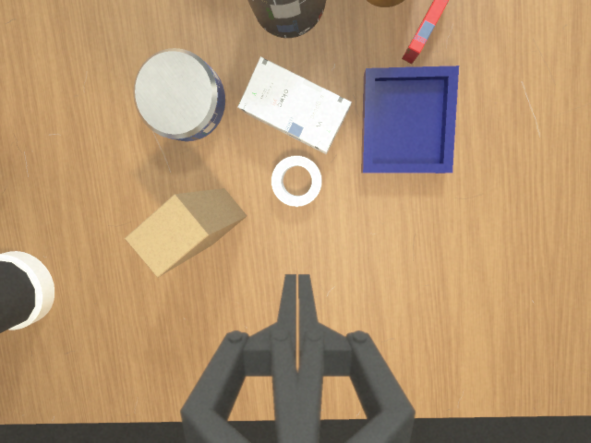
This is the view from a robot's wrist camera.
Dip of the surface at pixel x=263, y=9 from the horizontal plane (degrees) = 90°
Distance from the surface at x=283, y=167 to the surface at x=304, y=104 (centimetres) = 6.4 cm
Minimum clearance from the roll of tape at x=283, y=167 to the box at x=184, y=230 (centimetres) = 4.2 cm
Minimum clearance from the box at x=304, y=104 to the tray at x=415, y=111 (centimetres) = 1.4 cm
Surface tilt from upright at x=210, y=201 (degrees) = 0°
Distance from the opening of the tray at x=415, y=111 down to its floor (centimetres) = 1.2 cm
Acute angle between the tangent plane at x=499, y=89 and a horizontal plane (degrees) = 0°
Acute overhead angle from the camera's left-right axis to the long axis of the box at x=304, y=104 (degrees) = 27°
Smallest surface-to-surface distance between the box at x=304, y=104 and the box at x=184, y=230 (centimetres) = 8.1 cm
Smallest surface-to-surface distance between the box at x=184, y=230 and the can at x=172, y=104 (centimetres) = 5.7 cm
